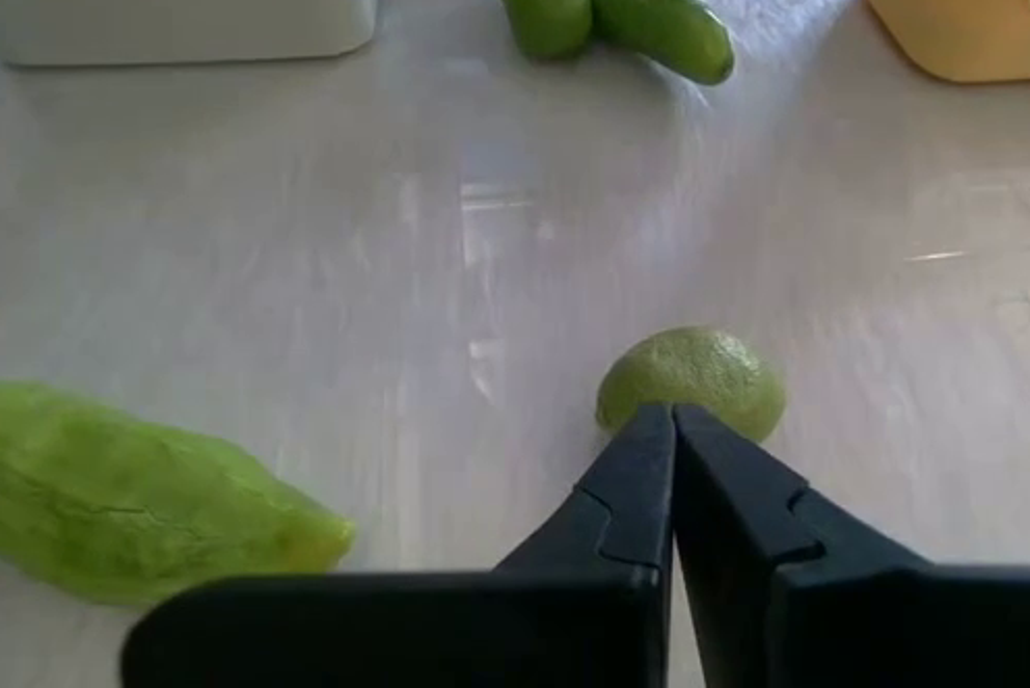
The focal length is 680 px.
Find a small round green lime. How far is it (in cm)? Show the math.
Pixel: (694, 366)
Opposite edges: (604, 378), (782, 385)
Span in the image = √((782 − 604)² + (385 − 378)²) = 178 px
Physical span ≈ 5.8 cm
Depth = focal length × physical span / span in the image = 680 × 5.8 / 178 = 22.2 cm
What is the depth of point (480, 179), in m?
0.302
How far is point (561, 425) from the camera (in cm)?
23.4
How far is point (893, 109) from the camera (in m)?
0.352
